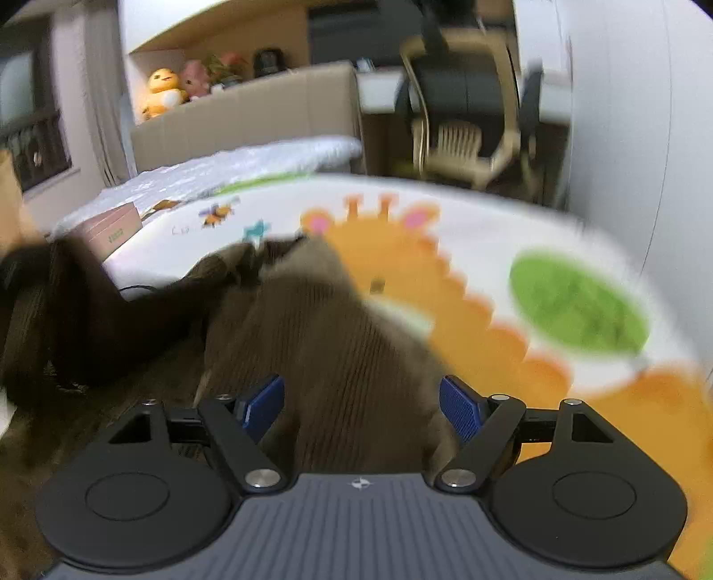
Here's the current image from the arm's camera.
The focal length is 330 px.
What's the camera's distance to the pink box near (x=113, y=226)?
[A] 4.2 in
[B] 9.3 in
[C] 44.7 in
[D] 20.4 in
D
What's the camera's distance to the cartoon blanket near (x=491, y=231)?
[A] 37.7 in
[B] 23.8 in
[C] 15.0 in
C
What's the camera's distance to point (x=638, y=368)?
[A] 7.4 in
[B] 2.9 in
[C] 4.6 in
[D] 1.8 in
A
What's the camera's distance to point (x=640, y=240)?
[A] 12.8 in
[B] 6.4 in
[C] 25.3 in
C
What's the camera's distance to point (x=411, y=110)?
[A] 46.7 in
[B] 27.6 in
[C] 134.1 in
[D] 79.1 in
A
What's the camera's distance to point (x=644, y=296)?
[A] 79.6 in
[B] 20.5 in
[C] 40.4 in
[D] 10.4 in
D
